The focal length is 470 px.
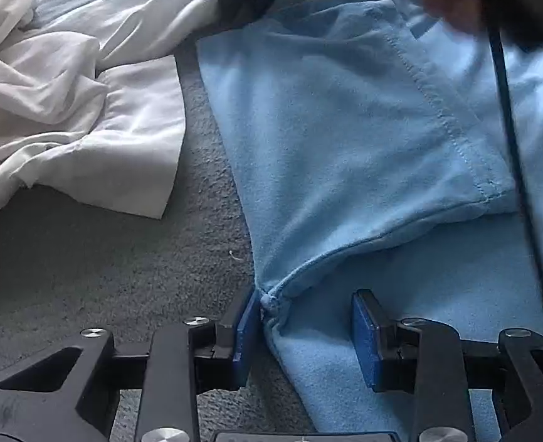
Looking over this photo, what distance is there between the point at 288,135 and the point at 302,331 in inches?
3.80

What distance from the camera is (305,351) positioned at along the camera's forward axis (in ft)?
0.474

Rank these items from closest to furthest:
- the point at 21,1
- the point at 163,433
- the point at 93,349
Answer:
the point at 163,433 < the point at 93,349 < the point at 21,1

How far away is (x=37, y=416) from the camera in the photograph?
66 mm

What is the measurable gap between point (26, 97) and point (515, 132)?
0.257 m

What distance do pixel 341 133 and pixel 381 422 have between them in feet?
0.424

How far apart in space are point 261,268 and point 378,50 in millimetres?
154

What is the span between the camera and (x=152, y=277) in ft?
0.563

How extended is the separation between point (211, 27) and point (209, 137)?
0.109 meters

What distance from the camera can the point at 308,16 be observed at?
278 mm

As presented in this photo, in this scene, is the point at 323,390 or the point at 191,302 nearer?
the point at 323,390

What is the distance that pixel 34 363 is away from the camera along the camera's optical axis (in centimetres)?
8.4

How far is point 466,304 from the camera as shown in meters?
0.146

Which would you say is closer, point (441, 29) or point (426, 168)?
point (426, 168)

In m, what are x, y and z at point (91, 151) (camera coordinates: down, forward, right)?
(-0.029, 0.196, -0.079)

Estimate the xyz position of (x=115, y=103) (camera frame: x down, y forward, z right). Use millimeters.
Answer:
(-64, 249, -88)

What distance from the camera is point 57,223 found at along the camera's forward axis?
195mm

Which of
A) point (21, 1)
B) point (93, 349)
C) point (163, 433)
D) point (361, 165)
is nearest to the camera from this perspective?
point (163, 433)

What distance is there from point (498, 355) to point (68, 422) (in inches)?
3.28

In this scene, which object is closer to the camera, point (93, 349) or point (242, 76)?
point (93, 349)

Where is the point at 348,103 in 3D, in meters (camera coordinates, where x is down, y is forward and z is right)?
(-0.057, 0.223, 0.037)

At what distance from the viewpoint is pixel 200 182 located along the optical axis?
0.663 ft

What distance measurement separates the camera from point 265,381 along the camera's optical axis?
5.58 inches
